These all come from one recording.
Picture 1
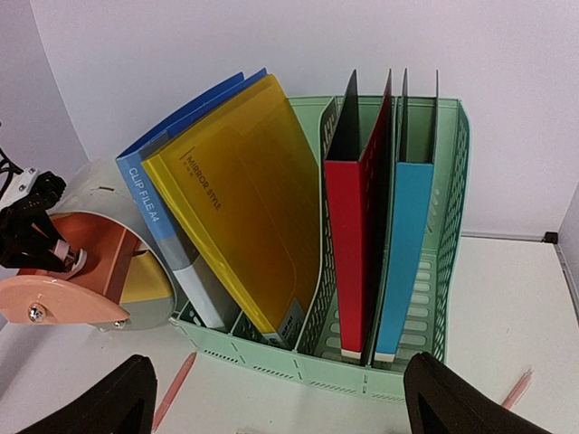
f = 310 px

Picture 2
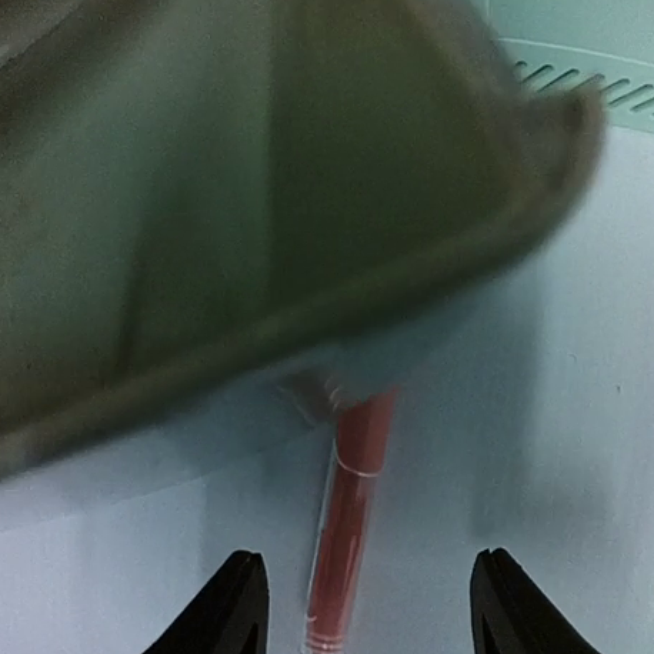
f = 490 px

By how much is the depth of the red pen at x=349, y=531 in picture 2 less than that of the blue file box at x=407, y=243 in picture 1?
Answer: 0.079 m
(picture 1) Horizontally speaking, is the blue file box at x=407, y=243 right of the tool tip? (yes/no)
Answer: yes
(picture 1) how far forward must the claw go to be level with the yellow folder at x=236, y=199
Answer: 0.206 m
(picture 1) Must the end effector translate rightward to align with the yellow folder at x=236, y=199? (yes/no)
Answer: no
